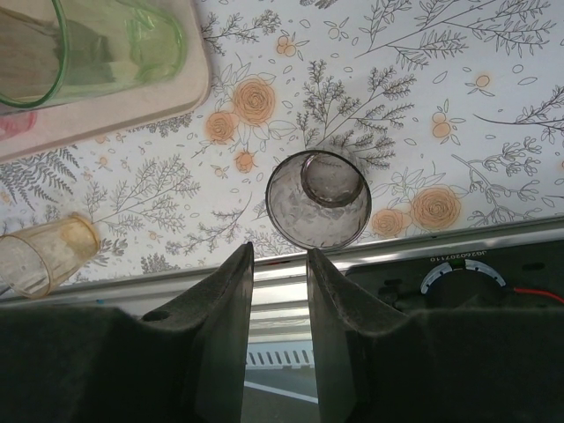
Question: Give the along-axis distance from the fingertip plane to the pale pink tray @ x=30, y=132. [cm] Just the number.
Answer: 23.0

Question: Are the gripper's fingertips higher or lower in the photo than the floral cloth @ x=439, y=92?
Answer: lower

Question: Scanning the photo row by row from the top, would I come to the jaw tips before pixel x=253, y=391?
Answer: yes

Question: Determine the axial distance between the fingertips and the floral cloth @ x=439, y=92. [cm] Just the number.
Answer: 15.7

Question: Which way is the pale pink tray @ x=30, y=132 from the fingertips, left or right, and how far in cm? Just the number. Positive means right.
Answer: -28.2

